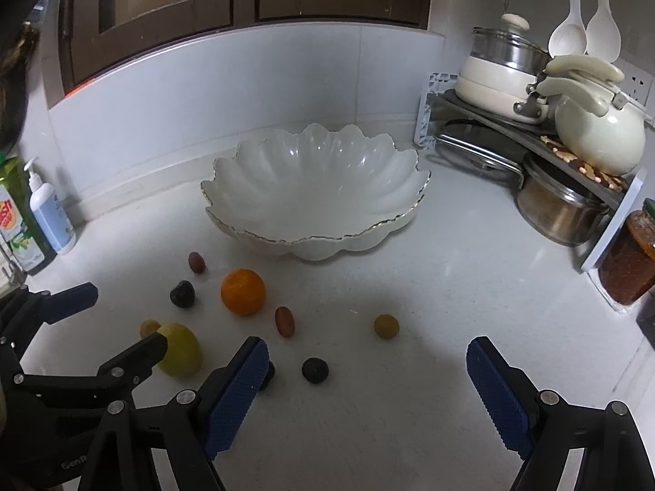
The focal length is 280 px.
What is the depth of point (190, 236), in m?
0.324
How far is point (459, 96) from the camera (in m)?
0.406
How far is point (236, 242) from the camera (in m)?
0.322
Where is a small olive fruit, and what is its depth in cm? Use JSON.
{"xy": [386, 326], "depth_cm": 24.0}
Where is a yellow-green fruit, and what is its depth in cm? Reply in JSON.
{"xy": [181, 351], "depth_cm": 18.4}
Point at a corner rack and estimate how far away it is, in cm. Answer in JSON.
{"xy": [547, 147], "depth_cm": 31.8}
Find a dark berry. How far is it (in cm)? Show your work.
Pixel: (315, 369)
Endpoints: (305, 360), (325, 380)
Size in pixels = √((325 − 305)² + (380 − 360)²) = 28 px
Physical size ≈ 2.3 cm
Distance from the camera = focal length × physical size / size in pixels = 280 × 2.3 / 28 = 23.0 cm
